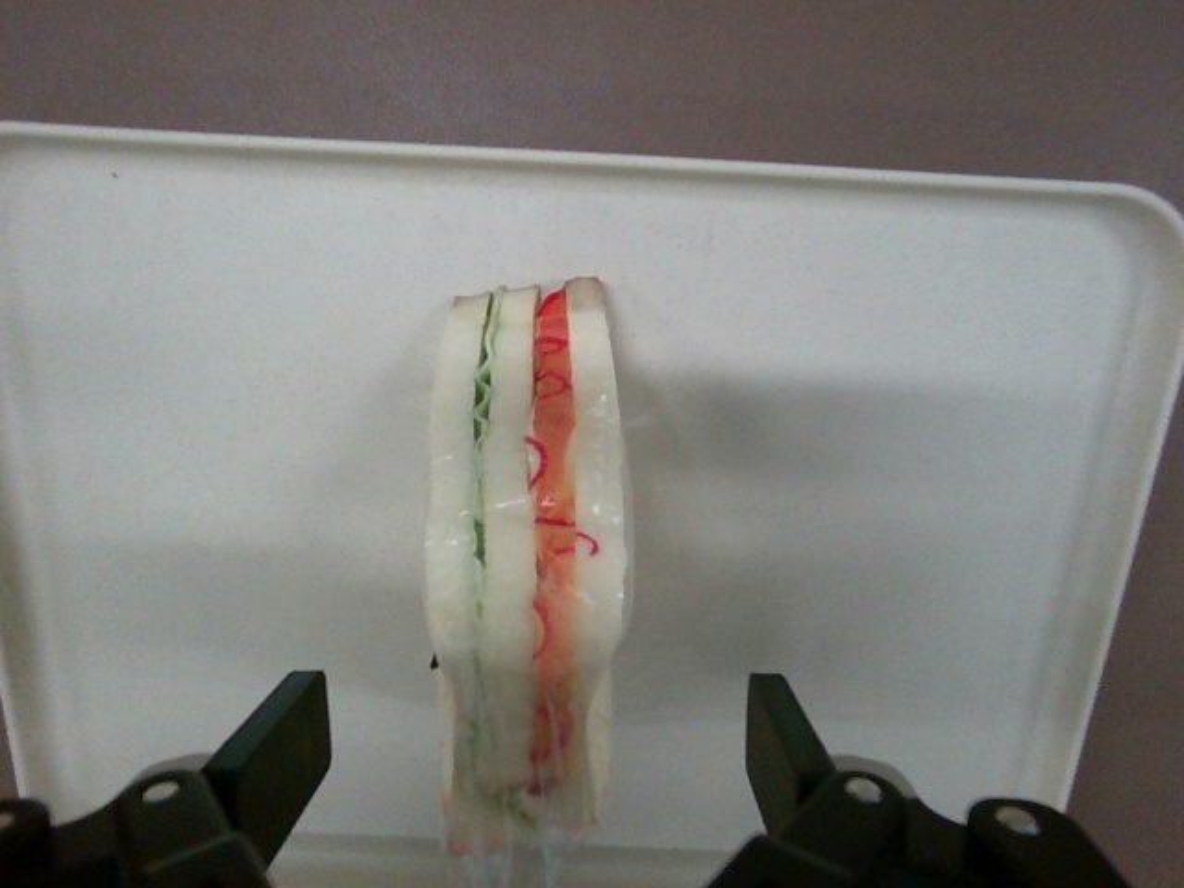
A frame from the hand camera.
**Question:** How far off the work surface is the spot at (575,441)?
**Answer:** 71 millimetres

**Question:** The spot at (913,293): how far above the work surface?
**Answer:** 0 millimetres

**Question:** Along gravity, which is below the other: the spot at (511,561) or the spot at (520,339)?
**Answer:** the spot at (520,339)

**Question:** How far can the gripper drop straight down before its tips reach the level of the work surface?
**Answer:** 83 millimetres

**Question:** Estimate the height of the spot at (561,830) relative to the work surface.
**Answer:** 87 millimetres

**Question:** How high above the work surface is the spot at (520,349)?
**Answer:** 53 millimetres

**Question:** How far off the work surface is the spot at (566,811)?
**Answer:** 87 millimetres

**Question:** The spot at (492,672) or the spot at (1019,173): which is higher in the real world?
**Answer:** the spot at (492,672)

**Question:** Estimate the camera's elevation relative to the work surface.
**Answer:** 227 millimetres

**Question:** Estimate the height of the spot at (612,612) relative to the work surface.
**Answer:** 86 millimetres

